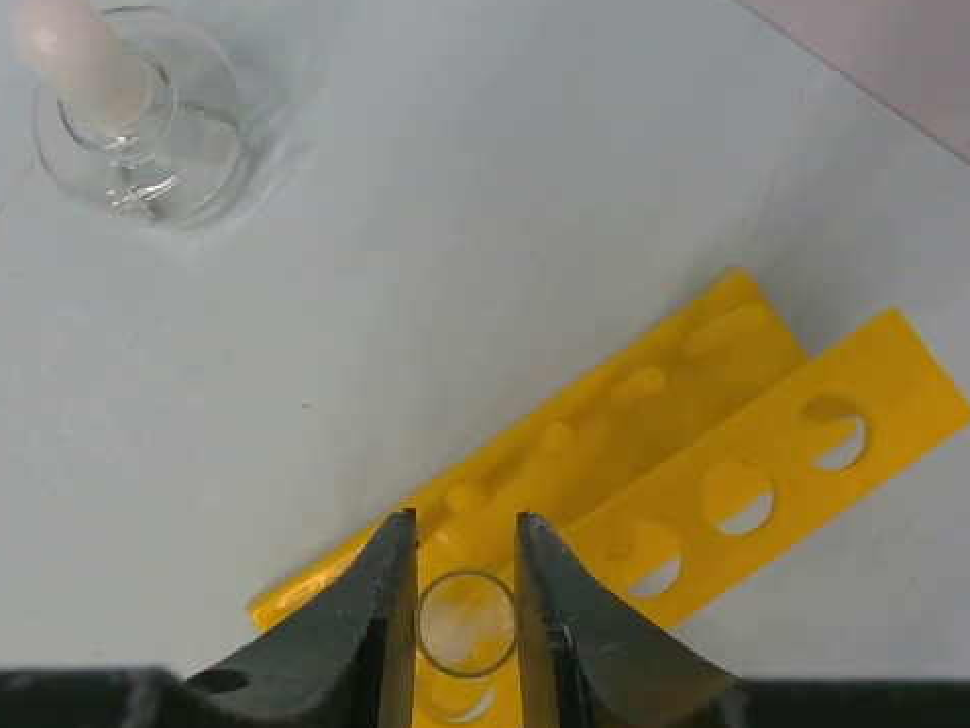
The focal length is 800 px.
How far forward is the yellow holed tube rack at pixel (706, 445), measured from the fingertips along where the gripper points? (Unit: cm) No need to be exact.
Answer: 6
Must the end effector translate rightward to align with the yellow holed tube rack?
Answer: yep
